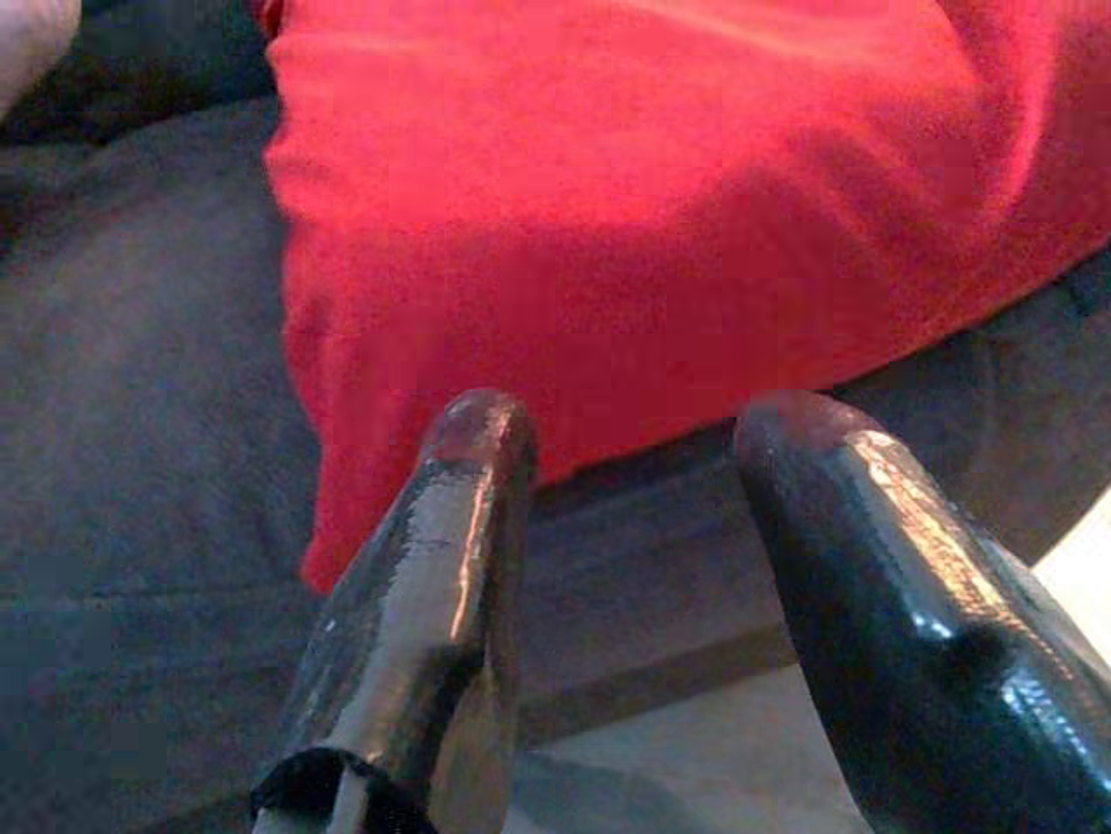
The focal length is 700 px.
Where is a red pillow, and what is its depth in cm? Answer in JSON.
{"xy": [634, 216], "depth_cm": 21.2}
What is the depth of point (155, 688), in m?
0.290
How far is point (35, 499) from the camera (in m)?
0.280
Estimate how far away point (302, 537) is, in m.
0.275
